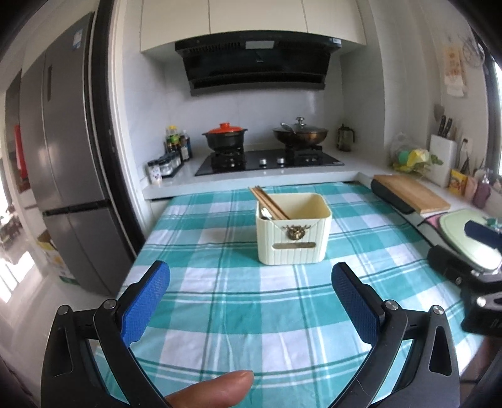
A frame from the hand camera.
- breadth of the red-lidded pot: 20.4 cm
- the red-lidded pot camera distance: 96.9 cm
